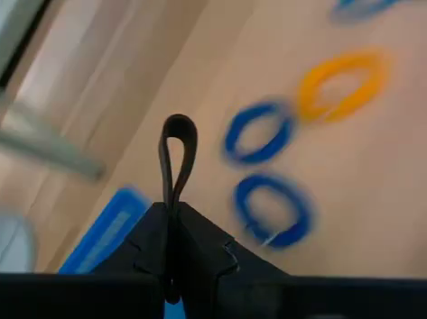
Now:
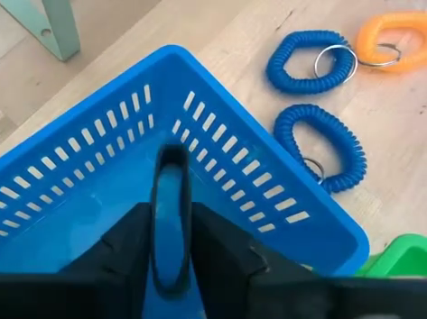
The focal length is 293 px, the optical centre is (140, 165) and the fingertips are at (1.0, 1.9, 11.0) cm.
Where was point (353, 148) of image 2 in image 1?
[301, 201]
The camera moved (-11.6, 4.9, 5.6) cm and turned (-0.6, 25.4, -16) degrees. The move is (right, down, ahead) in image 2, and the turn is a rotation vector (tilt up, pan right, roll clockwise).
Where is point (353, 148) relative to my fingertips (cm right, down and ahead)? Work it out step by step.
In image 1: (301, 201)
Lens distortion: small
Corrected for the turn = (301, 201) rotated by (0.6, -25.4, 16) degrees = (145, 215)
Parallax in x = 145 - 353 = -208 px
Pixels from centre = 145 - 140 = 5 px
Depth = (focal length * move right - pixels from centre * move ahead) / parallax = (293 * (-11.6) - 5 * 5.6) / (-208) = (-3398.8 - 28) / (-208) = -3426.8 / (-208) = 16.5 cm
Right of the camera = (x - centre x) * depth / focal length = (353 - 140) * 16.5 / 293 = 12.0 cm
Down from the camera = (y - centre y) * depth / focal length = (148 - 165) * 16.5 / 293 = -1.0 cm
Offset = (right, down, depth) - fingertips = (12.0, -1.0, 16.5) - (1.0, 1.9, 11.0) = (11.0, -2.9, 5.5) cm
Would closing now pinch that exact spot? no
